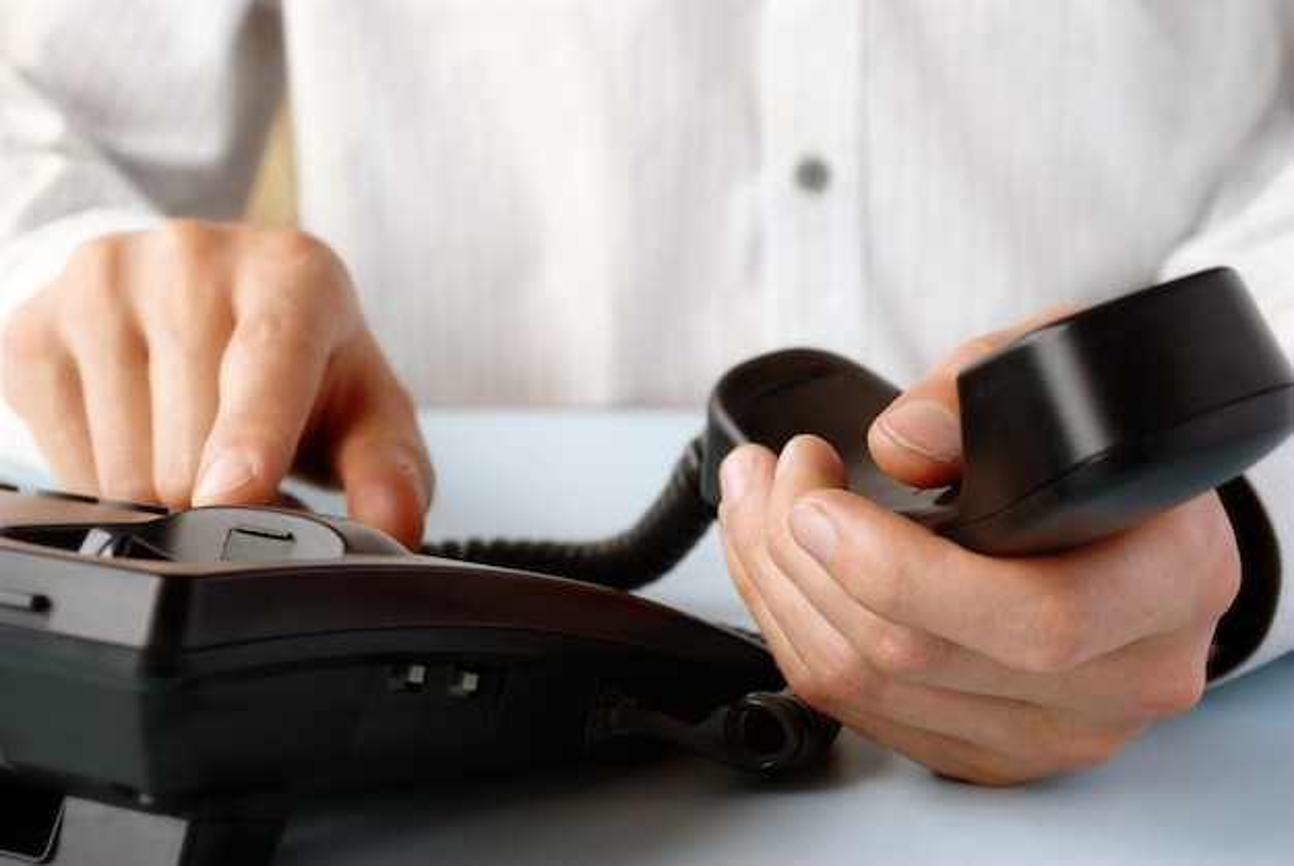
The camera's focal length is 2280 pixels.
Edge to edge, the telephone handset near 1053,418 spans 4.7 centimetres.
